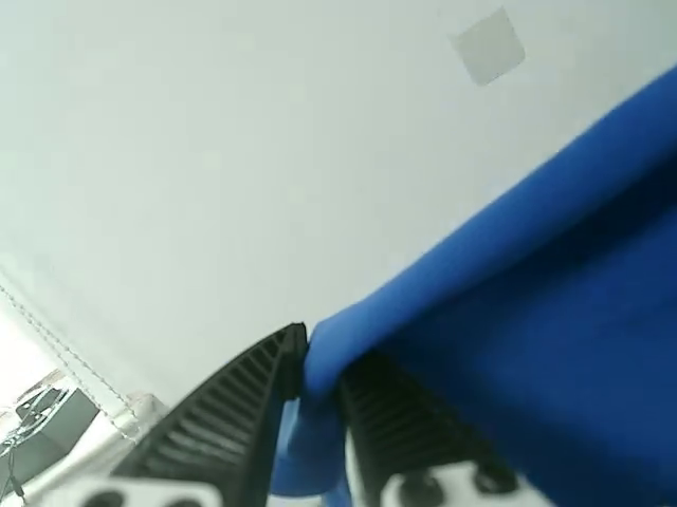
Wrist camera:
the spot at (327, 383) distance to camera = 12 cm
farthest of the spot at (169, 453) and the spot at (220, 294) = the spot at (220, 294)
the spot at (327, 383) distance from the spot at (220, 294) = 53 cm
